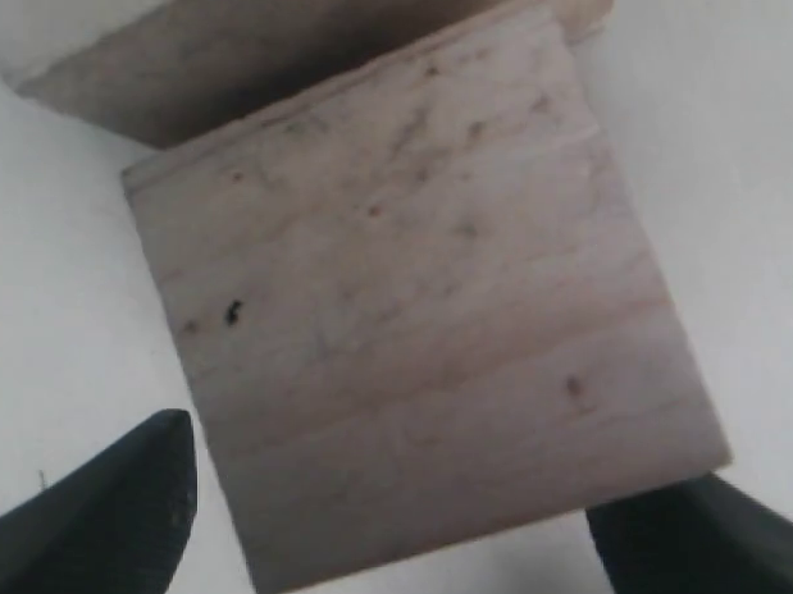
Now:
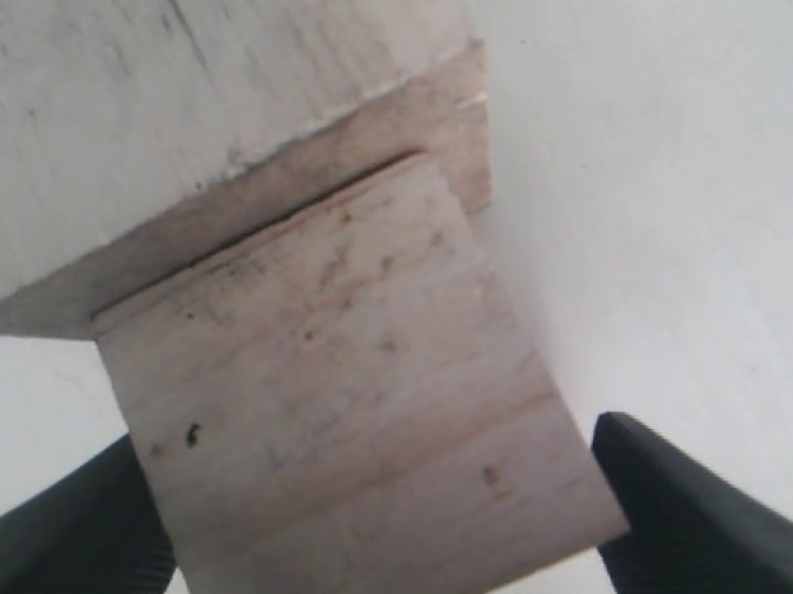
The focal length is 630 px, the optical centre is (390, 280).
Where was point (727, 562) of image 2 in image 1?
on the gripper
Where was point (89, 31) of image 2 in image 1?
out of view
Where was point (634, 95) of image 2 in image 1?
out of view
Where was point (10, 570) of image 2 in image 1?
on the gripper
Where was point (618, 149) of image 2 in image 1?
[736, 23]
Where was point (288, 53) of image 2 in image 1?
out of view
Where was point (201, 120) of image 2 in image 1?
out of view
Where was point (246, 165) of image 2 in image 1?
out of view
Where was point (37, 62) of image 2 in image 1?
out of view
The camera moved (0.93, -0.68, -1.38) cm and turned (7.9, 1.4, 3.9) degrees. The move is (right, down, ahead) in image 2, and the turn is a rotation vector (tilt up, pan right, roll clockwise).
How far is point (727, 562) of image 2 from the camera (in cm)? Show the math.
In image 1: it moves with the camera, so can't triangulate
Estimated depth ≈ 7.6 cm
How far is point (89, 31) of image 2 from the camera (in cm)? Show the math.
In image 1: out of view, so can't triangulate
Estimated depth ≈ 8.0 cm
